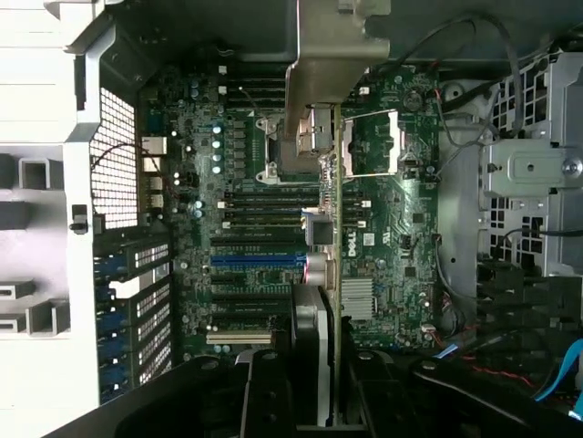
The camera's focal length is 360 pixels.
What's the distance to the black cooler seen at x=311, y=343 from the camera position? Give it in cm. Leave out the unit.
Answer: 11.6
Compare the depth of the processor socket seen at x=369, y=147 and the grey metal bracket seen at x=332, y=55; which is closer to the camera?
Answer: grey metal bracket
Need the closer of the spot at x=364, y=277 and the spot at x=548, y=184 to the camera.
Answer: spot at x=548, y=184
How far off is the black cooler seen at x=311, y=343 from the spot at x=173, y=73? Give it in cm. Leave out the unit.
Answer: 34.8
Estimate the camera's range to the spot at x=399, y=304. Give it in cm. Leave out the unit.
Answer: 39.0
What's the depth to the spot at x=487, y=287? Give it in cm. Leave out the unit.
Answer: 32.9
does the camera sit more than 50 centimeters from the spot at x=455, y=52
Answer yes or no.
Answer: No.
